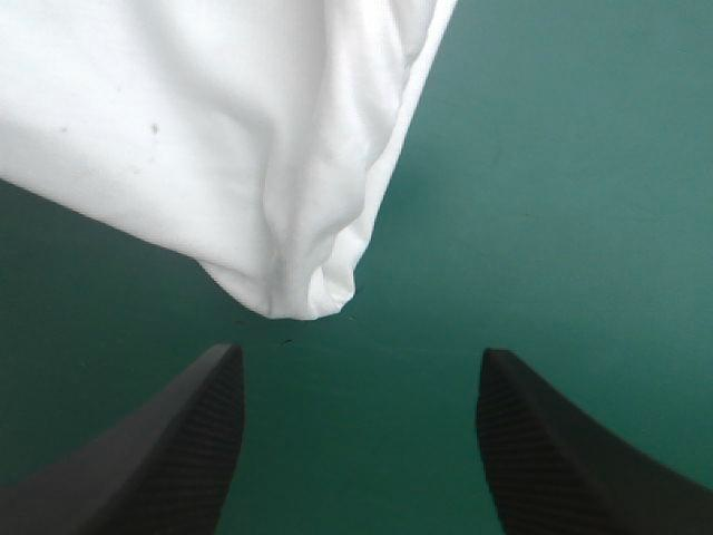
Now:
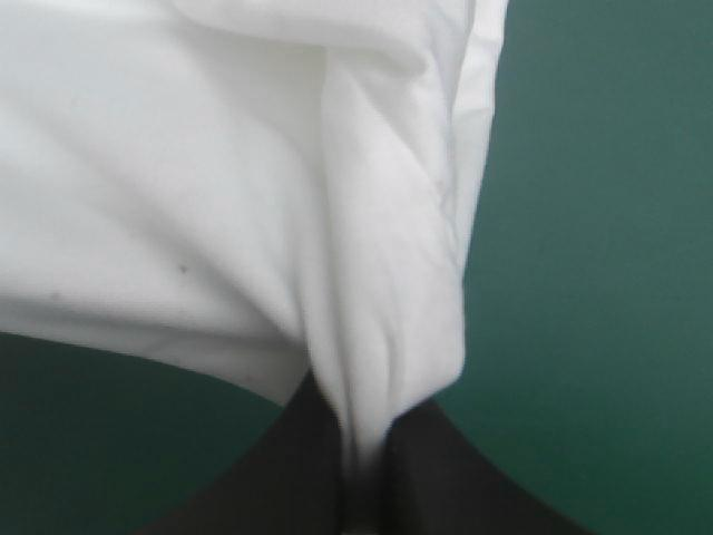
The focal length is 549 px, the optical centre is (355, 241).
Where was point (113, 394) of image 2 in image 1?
out of view
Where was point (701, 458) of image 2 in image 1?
[652, 393]
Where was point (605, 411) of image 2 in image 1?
[556, 342]
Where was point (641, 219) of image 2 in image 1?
[620, 121]
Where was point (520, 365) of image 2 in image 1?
[468, 290]
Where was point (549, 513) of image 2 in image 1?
on the gripper
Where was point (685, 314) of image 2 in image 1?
[655, 236]
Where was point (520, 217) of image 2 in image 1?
[481, 114]
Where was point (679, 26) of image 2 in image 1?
out of view
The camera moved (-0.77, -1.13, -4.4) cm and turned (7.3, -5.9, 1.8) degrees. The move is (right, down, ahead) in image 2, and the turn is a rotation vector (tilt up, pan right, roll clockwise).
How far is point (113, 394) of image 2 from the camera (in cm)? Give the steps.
Match in image 1: out of view, so can't triangulate
Estimated depth ≈ 25.0 cm
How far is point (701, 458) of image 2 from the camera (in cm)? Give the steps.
Match in image 1: (652, 393)
Lens distortion: small
Without the rotation = (652, 393) rotated by (-7.3, 5.9, -1.8) degrees = (752, 473)
Disparity in x = 752 - 701 = 51 px
Pixels from centre = 752 - 355 = 397 px
Depth = (focal length * move right - pixels from centre * move ahead) / disparity = (549 * (-0.77) - 397 * (-4.4)) / 51 = (-422.73 - (-1746.8)) / 51 = 1324.07 / 51 = 26.0 cm
